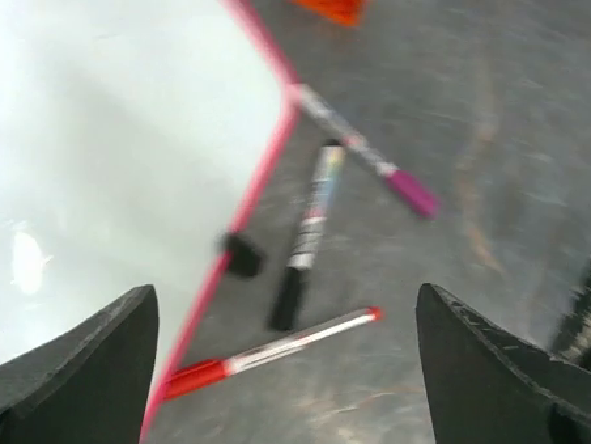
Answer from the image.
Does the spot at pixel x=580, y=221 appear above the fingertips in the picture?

Yes.

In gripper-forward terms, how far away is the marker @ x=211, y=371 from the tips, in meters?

The marker @ x=211, y=371 is 0.063 m ahead.

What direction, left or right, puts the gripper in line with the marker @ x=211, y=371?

Left for the marker @ x=211, y=371.

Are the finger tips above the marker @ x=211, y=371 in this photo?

Yes.

